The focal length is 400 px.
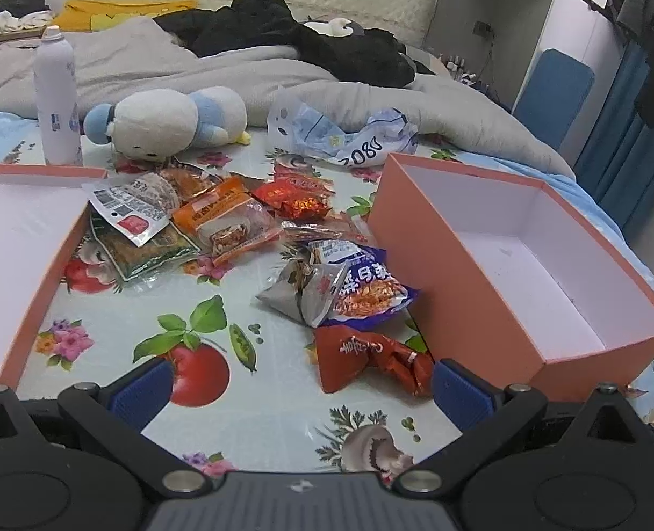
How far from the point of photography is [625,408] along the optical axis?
0.233 feet

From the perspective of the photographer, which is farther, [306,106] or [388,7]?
[388,7]

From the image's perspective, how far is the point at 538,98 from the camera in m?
1.717

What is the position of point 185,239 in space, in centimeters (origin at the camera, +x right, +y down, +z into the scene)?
(-16.6, -3.2, 45.4)

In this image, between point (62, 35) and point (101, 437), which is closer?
point (101, 437)

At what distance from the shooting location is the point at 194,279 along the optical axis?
419 mm

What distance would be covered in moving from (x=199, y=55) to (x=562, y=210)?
2.973 ft

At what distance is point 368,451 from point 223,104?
54.6 centimetres

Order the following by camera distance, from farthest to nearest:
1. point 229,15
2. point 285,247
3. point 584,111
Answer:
point 584,111 → point 229,15 → point 285,247

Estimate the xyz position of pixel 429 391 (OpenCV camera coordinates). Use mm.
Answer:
(95, 115, 350)

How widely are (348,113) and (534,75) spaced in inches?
60.77

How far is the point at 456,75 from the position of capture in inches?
82.01

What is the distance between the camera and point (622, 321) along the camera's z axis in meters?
0.452

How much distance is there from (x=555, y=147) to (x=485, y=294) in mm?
1748

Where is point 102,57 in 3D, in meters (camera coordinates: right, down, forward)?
(-0.559, -0.532, 0.800)

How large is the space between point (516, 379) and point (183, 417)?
269 mm

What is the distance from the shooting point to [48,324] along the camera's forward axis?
0.318 metres

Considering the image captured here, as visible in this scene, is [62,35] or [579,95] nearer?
[62,35]

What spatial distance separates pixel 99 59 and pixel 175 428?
93.3 cm

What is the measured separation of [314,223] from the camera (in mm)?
516

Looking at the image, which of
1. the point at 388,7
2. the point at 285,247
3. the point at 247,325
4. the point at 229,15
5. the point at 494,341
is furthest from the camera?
the point at 388,7

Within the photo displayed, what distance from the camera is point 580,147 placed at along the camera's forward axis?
7.157 feet

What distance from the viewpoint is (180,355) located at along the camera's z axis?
339 mm
